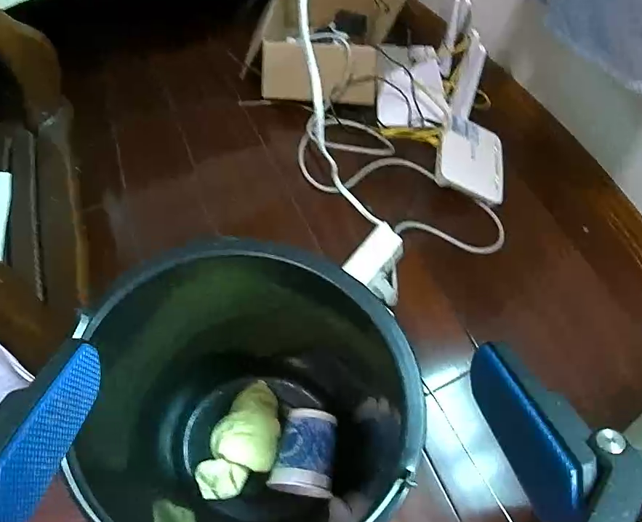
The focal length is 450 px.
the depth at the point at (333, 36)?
Around 78.0 centimetres.
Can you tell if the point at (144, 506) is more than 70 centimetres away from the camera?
No.
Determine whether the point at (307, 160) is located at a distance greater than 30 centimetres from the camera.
Yes.
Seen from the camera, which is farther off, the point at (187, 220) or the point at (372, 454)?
The point at (187, 220).
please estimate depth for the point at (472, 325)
Around 56.1 centimetres.
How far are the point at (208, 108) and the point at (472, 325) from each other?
Around 57.1 centimetres.
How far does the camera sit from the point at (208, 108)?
Around 75.2 centimetres.
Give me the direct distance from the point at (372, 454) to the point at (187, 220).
Around 42.4 centimetres.
